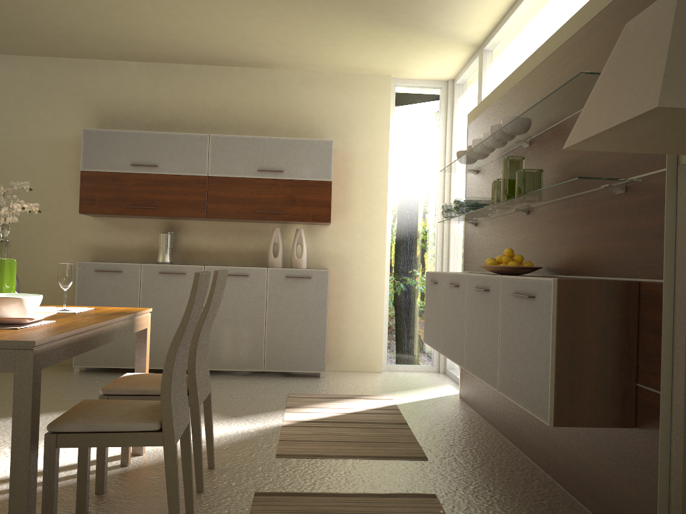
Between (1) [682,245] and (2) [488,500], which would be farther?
(2) [488,500]

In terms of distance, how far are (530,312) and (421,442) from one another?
145cm

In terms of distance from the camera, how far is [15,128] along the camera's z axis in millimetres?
5755

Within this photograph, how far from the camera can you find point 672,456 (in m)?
2.13

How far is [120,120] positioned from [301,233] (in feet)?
6.87

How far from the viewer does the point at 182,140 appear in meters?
5.51

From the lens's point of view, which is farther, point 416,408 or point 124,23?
point 124,23

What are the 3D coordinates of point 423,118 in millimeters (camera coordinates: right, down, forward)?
(831, -1424, 6114)

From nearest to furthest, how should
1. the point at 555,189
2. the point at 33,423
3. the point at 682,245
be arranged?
the point at 682,245, the point at 33,423, the point at 555,189

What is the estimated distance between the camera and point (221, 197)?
5.53m

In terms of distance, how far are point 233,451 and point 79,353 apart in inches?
53.0

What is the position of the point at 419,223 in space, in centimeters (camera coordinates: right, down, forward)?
(78, -35, 610)

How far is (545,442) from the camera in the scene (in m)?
3.14

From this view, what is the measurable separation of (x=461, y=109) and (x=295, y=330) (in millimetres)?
2676

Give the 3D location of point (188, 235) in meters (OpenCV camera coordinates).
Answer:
(-1.52, -0.21, 5.84)

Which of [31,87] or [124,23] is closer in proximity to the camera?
[124,23]

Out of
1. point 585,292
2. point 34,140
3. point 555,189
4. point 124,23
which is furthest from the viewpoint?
point 34,140

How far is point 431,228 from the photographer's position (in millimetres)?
6106

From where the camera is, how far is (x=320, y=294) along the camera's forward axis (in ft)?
18.3

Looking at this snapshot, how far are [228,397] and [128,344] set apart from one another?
1378mm

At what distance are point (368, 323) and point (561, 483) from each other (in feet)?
10.3

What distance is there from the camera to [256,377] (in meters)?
5.47

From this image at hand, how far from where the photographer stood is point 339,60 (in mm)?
5611
